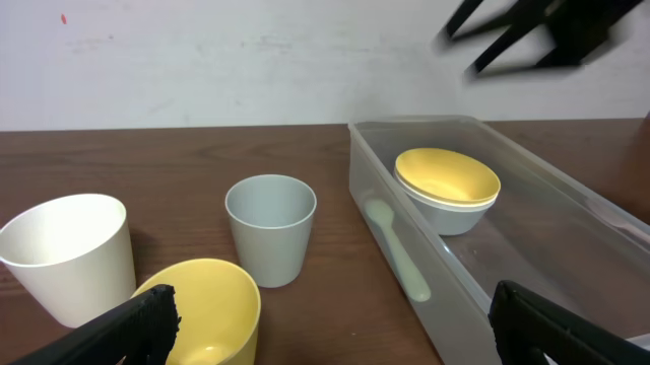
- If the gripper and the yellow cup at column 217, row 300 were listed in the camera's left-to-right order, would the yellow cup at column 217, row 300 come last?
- no
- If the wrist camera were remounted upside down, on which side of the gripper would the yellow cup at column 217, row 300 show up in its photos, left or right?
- right
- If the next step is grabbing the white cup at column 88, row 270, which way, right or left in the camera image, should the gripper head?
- left
